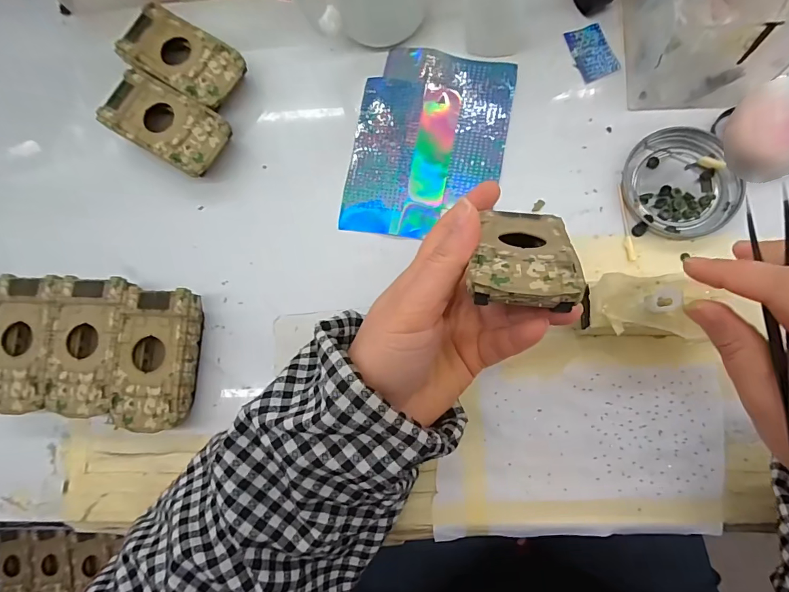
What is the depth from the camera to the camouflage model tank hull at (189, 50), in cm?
31.8
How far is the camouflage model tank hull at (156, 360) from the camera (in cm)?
28.8
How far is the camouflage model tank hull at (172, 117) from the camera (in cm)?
31.2
